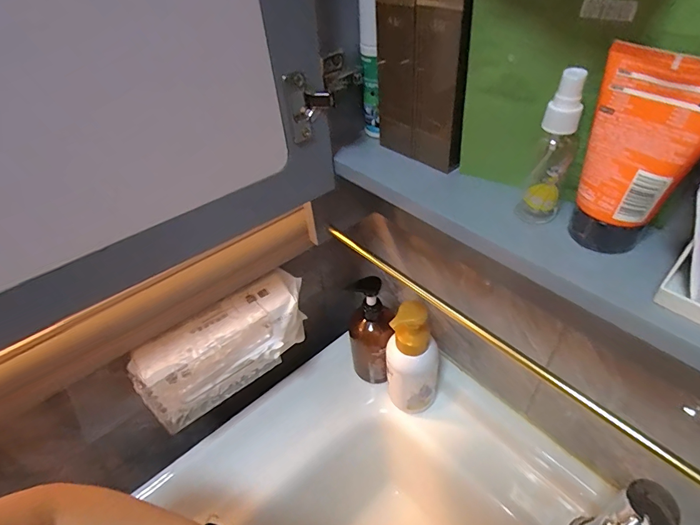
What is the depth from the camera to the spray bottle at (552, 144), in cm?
29.4
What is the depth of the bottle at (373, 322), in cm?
61.7
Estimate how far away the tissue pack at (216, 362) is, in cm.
55.0
